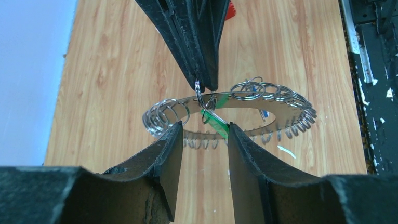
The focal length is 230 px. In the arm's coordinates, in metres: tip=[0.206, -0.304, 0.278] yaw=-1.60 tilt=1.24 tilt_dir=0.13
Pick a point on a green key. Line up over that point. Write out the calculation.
Green key: at (218, 124)
Spot straight below the gripper: (268, 156)
Offset right in the picture ≈ 0.007 m (measured parallel to the ground, though from here the point appears left of the landing spot)
Offset up in the picture ≈ 0.002 m
Picture right, in the arm's axes = (cos(yaw), sin(yaw)) = (cos(-1.60), sin(-1.60)) = (-0.029, -1.000)
Picture up, in the arm's axes = (-sin(yaw), cos(yaw)) = (1.000, -0.029)
Move = offset right × picture right + offset up × picture up = 0.007 × (-0.029, -1.000) + 0.002 × (1.000, -0.029) = (0.002, -0.007) m
New position = tip + move = (0.206, -0.304) + (0.002, -0.007) = (0.208, -0.311) m
Distance to move = √(0.002² + (-0.007)²) = 0.007 m
Already lined up (within 0.02 m)? 0.007 < 0.02, so yes
